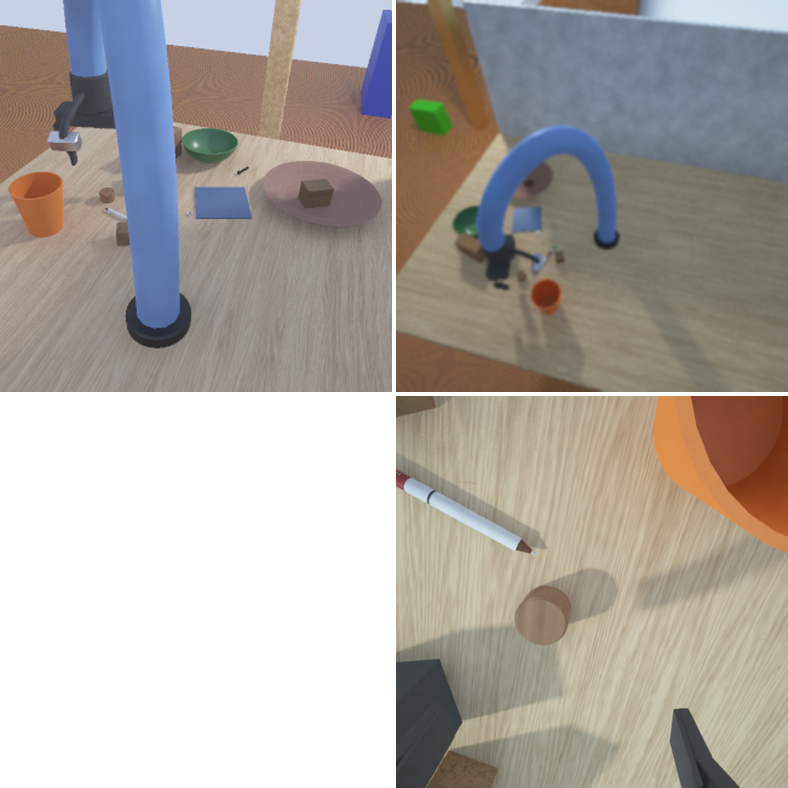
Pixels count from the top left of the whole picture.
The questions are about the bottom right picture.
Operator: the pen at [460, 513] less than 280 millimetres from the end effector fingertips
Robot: yes
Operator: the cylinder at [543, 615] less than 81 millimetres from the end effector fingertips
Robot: yes
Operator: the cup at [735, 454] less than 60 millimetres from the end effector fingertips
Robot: no
